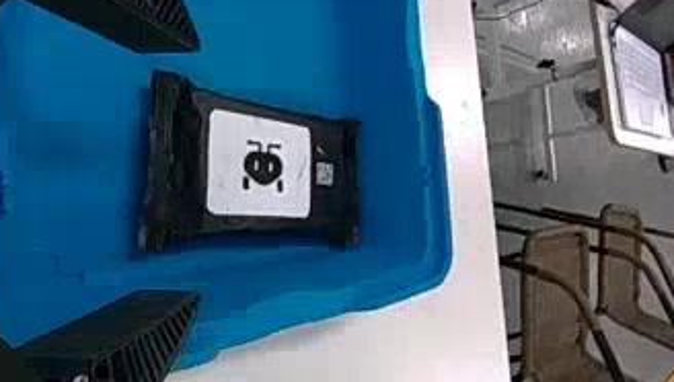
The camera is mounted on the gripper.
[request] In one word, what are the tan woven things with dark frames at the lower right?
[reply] Chairs
[request] Is the point at (555, 185) located more distant from the camera compared to the point at (194, 270)?
[reply] Yes.
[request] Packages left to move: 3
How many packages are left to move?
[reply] There are 3 packages left to move.
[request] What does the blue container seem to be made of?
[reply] It seems to be made of plastic.
[request] the depth at the white-labelled package at (259, 167)? Roughly is fine. Spell it out.
[reply] Twenty-six centimetres.
[request] Tell me the distance between the point at (535, 189) and the white-labelled package at (259, 167). Roughly is fine. Spell it out.
[reply] Two hundred twelve centimetres.
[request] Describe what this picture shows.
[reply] A black package with a white label lies in a blue bin between two black gripper fingers, with woven chairs and a laptop in the background.
